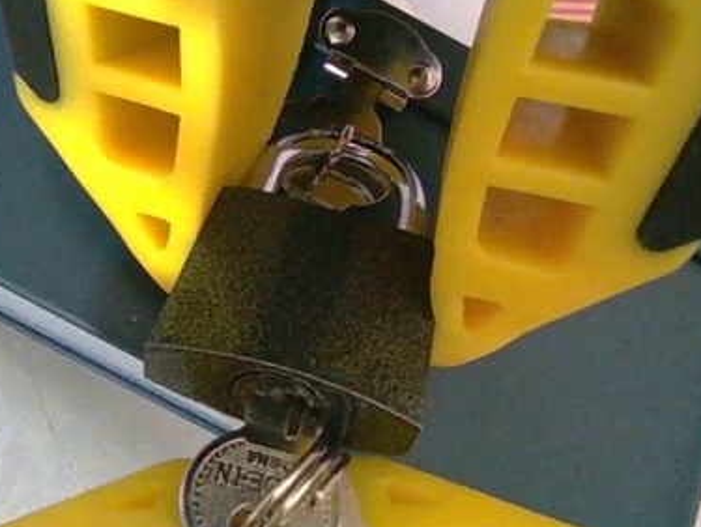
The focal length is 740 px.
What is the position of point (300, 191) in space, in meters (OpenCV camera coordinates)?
(-0.007, -0.010, 0.101)

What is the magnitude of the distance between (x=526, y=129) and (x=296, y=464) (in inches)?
1.74

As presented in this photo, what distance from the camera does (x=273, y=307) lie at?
0.275 ft

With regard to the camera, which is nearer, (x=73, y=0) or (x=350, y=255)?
(x=73, y=0)

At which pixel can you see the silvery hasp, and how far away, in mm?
[382, 56], 121 mm

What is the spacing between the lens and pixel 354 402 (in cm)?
8.2

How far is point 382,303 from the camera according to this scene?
0.088 m

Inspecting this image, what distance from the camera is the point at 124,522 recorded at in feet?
0.238

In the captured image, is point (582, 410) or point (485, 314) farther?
point (582, 410)

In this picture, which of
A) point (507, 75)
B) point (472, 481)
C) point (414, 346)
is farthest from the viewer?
point (472, 481)

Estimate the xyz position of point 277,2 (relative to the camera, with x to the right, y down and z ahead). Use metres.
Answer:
(-0.009, -0.032, 0.087)

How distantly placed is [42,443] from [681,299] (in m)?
0.180

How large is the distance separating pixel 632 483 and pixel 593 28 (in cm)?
8.5

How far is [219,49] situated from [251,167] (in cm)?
3.2

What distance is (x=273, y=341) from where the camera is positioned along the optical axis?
8.2cm

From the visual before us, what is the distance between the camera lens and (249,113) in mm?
90

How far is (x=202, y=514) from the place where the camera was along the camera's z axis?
0.262 ft

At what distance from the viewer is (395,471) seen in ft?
0.284
